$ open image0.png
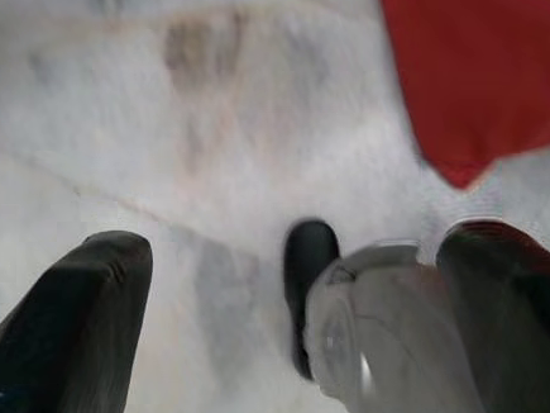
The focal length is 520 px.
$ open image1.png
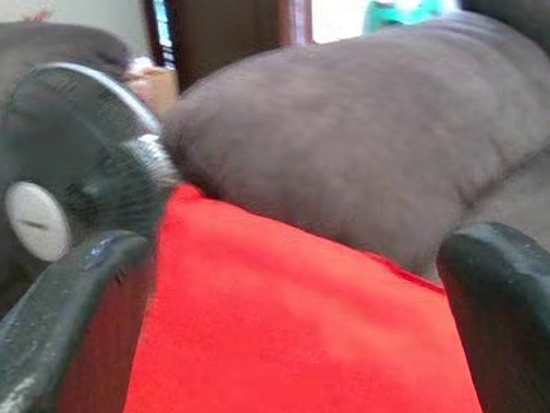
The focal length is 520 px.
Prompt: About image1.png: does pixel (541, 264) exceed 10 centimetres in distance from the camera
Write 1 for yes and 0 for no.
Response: 0

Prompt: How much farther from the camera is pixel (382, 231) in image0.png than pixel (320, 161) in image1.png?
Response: 23.0 centimetres

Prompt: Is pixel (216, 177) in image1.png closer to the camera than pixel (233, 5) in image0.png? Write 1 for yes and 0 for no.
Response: 1

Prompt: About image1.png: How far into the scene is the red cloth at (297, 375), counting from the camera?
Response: Roughly 32.0 centimetres

